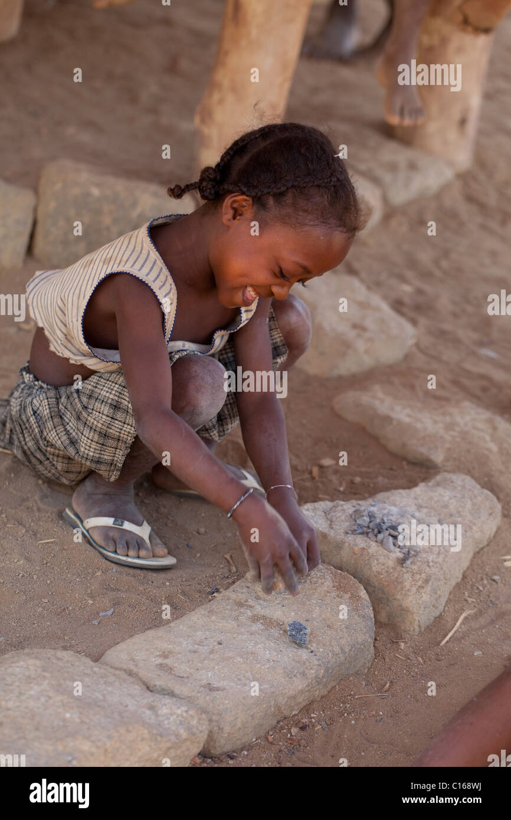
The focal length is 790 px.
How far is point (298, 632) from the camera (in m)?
1.827
